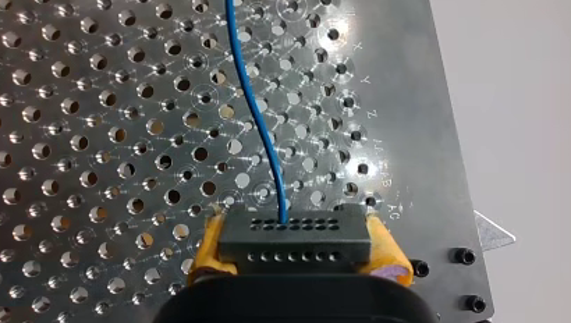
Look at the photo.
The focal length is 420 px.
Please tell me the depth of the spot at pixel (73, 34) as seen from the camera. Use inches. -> Around 9.0 inches
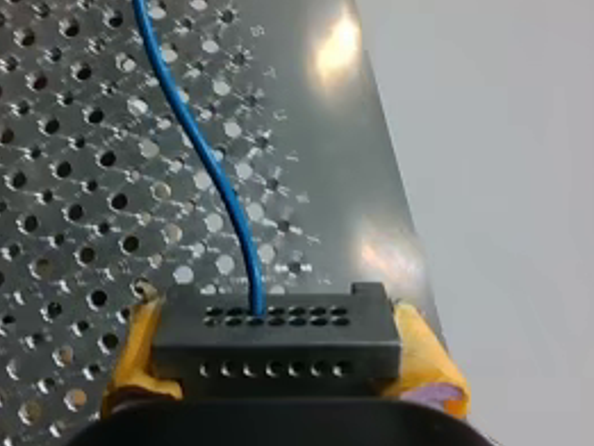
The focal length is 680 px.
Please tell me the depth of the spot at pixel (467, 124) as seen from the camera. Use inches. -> Around 13.5 inches
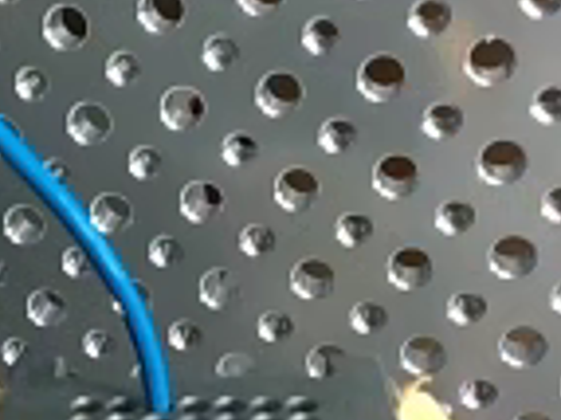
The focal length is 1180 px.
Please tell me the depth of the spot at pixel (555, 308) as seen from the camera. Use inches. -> Around 9.6 inches
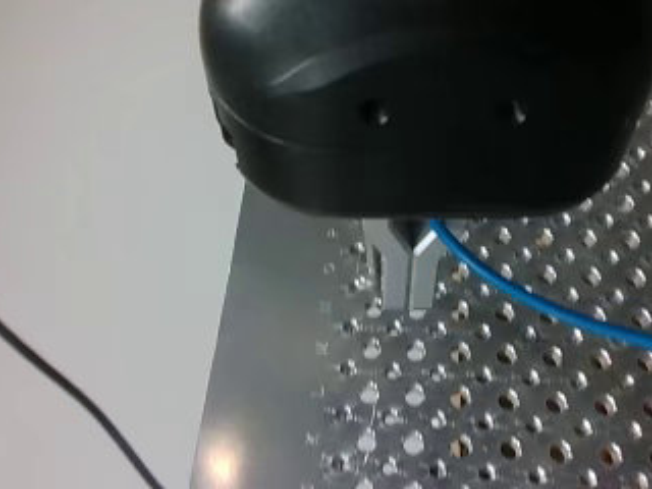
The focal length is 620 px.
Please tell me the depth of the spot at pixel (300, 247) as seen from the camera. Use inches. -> Around 12.1 inches
